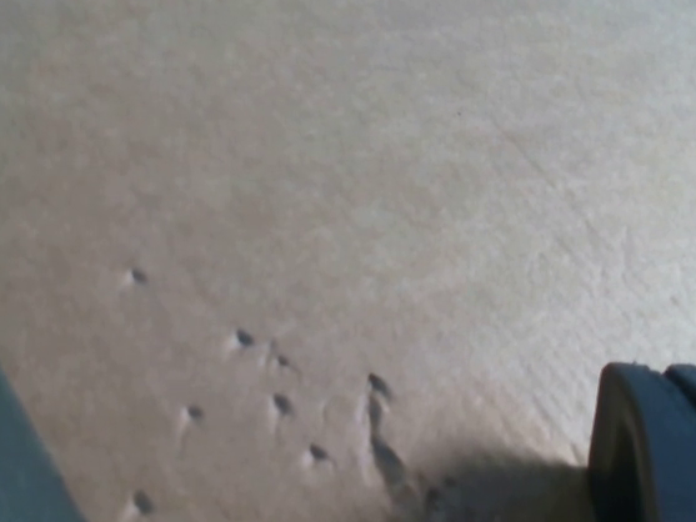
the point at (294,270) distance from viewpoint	4.8 inches
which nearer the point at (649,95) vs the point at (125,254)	the point at (125,254)
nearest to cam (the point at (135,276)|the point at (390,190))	the point at (135,276)
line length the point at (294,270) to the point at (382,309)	0.6 inches
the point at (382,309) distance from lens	4.8 inches
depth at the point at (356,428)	4.3 inches
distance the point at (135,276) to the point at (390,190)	2.0 inches
